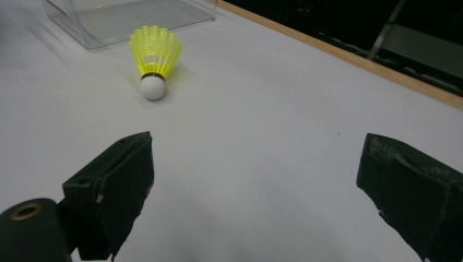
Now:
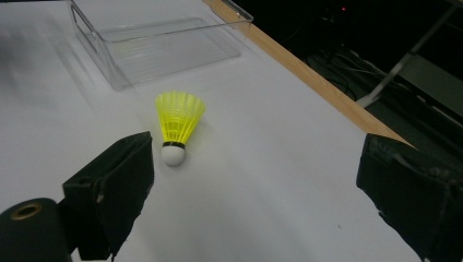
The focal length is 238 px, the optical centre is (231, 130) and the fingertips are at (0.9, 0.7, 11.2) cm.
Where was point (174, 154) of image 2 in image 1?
[153, 83]
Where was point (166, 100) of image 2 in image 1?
[138, 37]
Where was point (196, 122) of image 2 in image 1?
[173, 58]
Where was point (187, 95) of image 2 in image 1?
[159, 28]
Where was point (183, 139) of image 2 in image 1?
[162, 71]
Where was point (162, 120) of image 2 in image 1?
[137, 58]
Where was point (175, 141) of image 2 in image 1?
[153, 72]
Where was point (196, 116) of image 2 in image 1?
[171, 50]
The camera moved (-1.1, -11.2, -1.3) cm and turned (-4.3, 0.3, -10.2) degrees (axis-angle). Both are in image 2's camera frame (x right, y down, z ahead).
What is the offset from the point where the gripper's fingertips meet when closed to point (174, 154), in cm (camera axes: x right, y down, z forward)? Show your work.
In image 1: (153, 83)
Lens distortion: small
With the camera's turn undone = (153, 83) rotated by (4.3, -0.3, 10.2) degrees = (161, 51)
Disparity in y = 51 - 154 = -103 px
Pixels from centre = 51 - 130 = -79 px
Depth = (focal length * move down - pixels from centre * move ahead) / disparity = (238 * (-11.2) - (-79) * (-1.3)) / (-103) = (-2665.6 - 102.7) / (-103) = -2768.3 / (-103) = 26.9 cm
Right of the camera = (x - centre x) * depth / focal length = (174 - 231) * 26.9 / 238 = -6.4 cm
Down from the camera = (y - centre y) * depth / focal length = (154 - 130) * 26.9 / 238 = 2.7 cm
Offset = (right, down, depth) - fingertips = (-6.4, 2.7, 26.9) - (0.9, 0.7, 11.2) = (-7.3, 2.0, 15.7) cm
Between the fingers? no
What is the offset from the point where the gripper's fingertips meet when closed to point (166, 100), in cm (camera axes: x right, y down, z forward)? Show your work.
In image 1: (138, 37)
Lens distortion: small
With the camera's turn undone = (138, 37) rotated by (4.3, -0.3, 10.2) degrees = (153, 0)
Disparity in y = 0 - 100 = -100 px
Pixels from centre = 0 - 130 = -130 px
Depth = (focal length * move down - pixels from centre * move ahead) / disparity = (238 * (-11.2) - (-130) * (-1.3)) / (-100) = (-2665.6 - 169) / (-100) = -2834.6 / (-100) = 28.3 cm
Right of the camera = (x - centre x) * depth / focal length = (166 - 231) * 28.3 / 238 = -7.7 cm
Down from the camera = (y - centre y) * depth / focal length = (100 - 130) * 28.3 / 238 = -3.6 cm
Offset = (right, down, depth) - fingertips = (-7.7, -3.6, 28.3) - (0.9, 0.7, 11.2) = (-8.6, -4.3, 17.1) cm
Between the fingers? no
